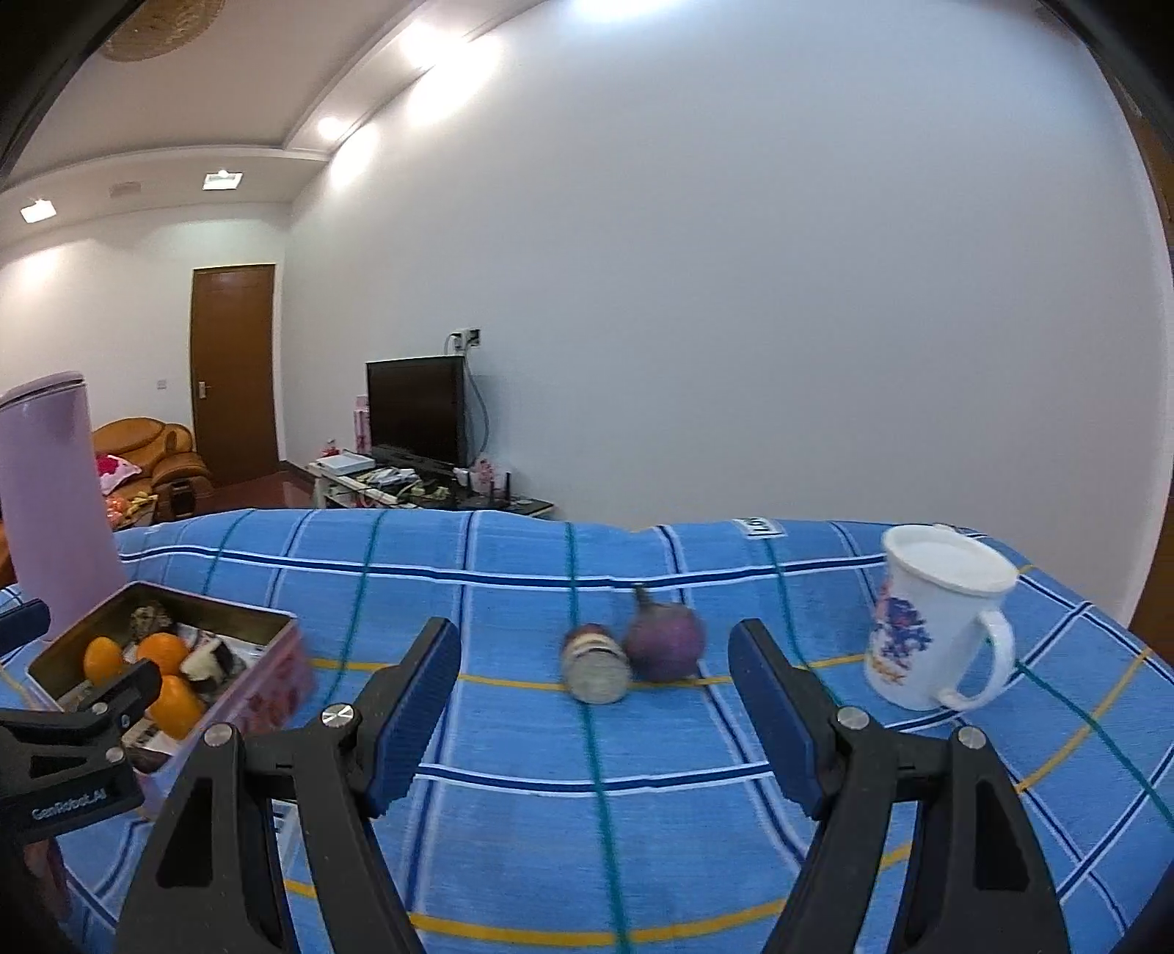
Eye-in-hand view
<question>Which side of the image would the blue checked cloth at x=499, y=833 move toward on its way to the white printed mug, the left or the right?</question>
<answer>right</answer>
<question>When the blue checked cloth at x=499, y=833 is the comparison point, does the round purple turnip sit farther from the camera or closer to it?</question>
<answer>farther</answer>
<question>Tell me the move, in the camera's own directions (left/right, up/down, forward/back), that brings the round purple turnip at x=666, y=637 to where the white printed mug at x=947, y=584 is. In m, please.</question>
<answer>right 0.149, up 0.034, back 0.066</answer>
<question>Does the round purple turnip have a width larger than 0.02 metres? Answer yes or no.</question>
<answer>yes</answer>
